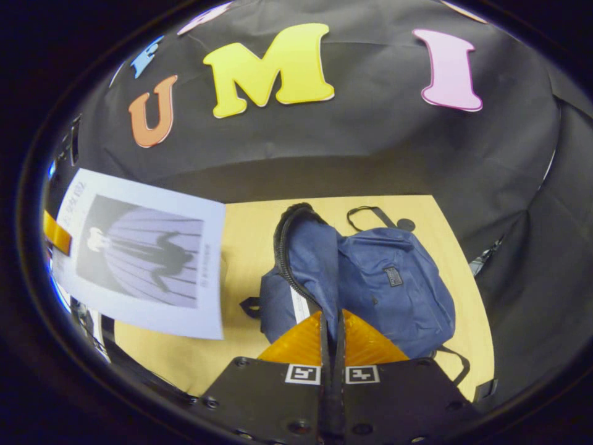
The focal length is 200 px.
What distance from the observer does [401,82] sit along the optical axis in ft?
0.952

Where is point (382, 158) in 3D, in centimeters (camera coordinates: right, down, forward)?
(21.5, -19.1, 45.6)

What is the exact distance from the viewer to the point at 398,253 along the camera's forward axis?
374mm

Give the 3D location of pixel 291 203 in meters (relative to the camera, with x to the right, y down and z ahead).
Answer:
(-0.018, -0.067, 0.623)

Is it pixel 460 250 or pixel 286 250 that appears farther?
pixel 460 250

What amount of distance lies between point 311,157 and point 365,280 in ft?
1.204

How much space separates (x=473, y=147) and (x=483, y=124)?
87 millimetres

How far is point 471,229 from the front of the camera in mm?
535

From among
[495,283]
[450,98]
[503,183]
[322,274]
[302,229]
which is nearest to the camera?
[322,274]

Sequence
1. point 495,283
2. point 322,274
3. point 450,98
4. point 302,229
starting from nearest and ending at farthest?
point 322,274 → point 302,229 → point 450,98 → point 495,283

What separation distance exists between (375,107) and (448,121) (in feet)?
0.608

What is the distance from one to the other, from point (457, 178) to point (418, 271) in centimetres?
35.8

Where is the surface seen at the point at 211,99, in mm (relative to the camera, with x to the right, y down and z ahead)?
(-265, -385, 422)

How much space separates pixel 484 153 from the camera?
329 mm

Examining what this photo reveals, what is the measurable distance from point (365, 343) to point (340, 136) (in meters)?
0.480

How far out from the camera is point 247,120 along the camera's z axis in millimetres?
462

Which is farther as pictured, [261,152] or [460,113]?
[261,152]

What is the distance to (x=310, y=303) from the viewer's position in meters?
0.148

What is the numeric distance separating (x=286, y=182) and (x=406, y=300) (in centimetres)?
47.2

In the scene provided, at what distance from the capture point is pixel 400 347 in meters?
0.229

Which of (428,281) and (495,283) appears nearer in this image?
(428,281)

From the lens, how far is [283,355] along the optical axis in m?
0.081

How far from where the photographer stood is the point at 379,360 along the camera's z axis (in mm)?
68
